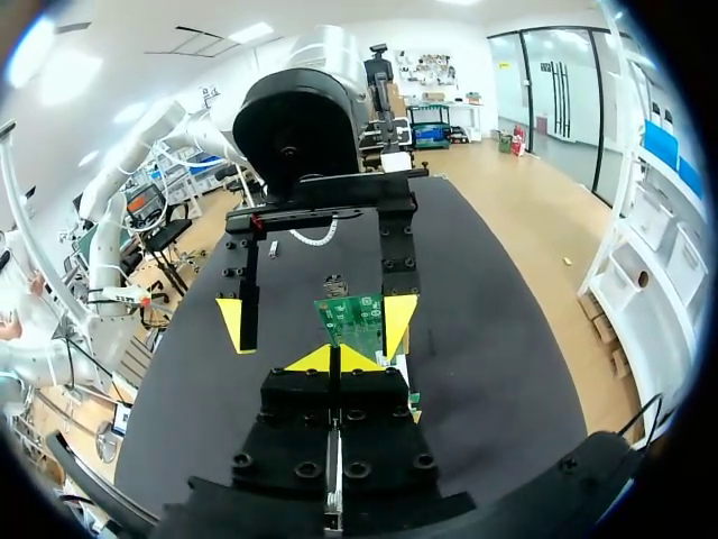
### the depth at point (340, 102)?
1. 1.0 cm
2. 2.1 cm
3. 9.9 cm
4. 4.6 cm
3.

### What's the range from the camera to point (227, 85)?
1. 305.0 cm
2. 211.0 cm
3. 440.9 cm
1.

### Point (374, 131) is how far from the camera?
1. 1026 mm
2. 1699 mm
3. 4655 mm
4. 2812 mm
4.

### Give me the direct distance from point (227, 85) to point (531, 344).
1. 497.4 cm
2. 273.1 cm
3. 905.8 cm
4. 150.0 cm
1.

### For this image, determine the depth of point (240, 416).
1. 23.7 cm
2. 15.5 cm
1.

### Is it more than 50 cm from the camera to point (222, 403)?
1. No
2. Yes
1.

